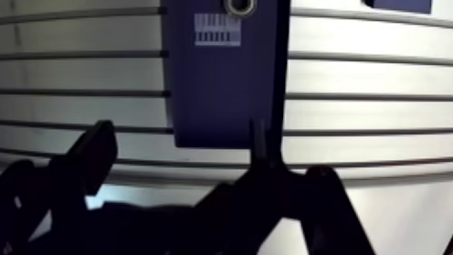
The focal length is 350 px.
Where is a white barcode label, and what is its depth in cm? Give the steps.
Pixel: (217, 26)
Endpoints: (194, 30), (240, 30)
Size in the image = 240 − 194 = 46 px
True size ≈ 5.0 cm
Depth = focal length × true size / size in the image = 350 × 5.0 / 46 = 38.0 cm
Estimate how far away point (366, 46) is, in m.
0.39
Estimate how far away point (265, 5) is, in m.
0.37
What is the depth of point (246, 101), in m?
0.41
